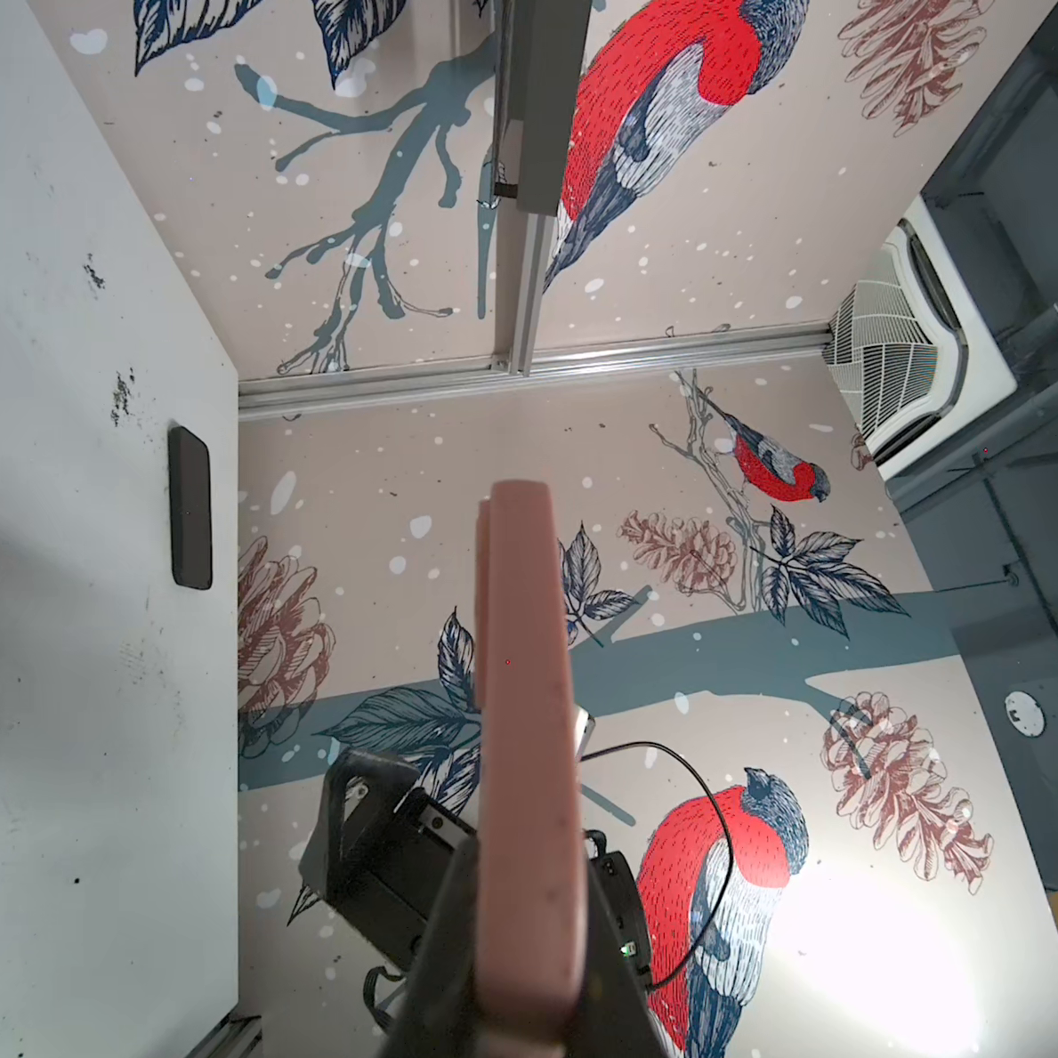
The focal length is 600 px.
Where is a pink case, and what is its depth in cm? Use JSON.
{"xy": [532, 906], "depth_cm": 6.2}
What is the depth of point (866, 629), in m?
0.82
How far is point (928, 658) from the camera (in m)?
0.81
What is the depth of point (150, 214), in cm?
63.1
